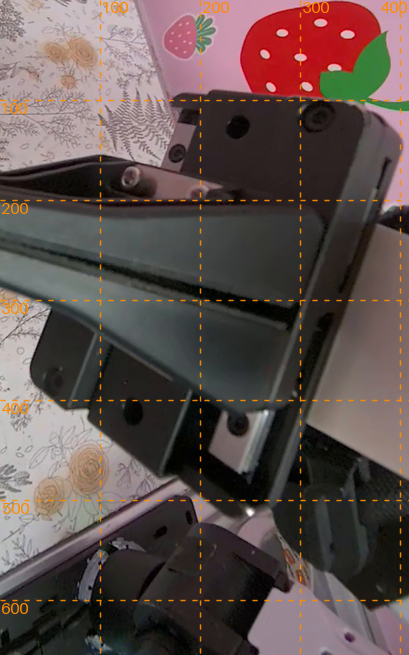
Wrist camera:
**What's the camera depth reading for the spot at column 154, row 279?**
about 9.8 cm

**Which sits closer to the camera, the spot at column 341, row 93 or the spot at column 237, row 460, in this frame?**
the spot at column 237, row 460

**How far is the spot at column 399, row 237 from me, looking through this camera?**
about 12.8 cm

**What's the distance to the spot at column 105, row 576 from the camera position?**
about 44.3 cm

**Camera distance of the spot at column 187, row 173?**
about 13.3 cm

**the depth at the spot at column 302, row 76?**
about 57.8 cm

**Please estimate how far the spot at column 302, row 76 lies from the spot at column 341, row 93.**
about 5.2 cm

